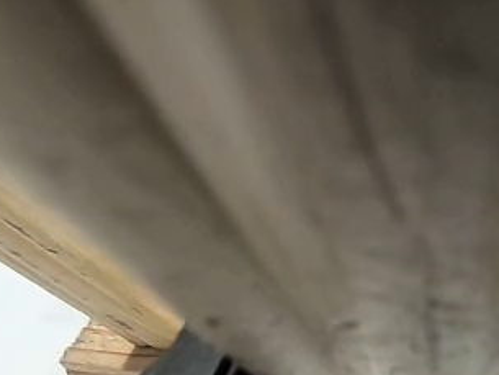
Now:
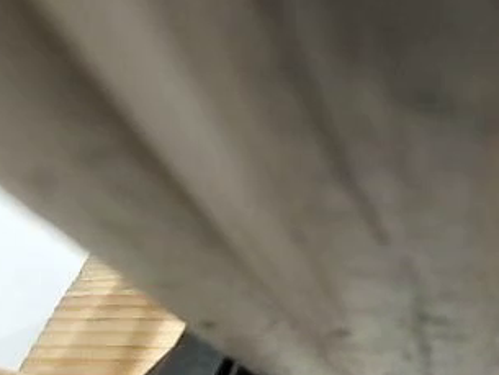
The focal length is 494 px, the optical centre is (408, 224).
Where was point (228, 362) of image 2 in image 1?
on the gripper
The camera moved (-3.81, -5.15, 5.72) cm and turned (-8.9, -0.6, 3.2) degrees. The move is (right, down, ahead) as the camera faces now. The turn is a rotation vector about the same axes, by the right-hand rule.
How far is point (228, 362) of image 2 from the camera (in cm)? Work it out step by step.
In image 1: it moves with the camera, so can't triangulate
Depth ≈ 6.6 cm
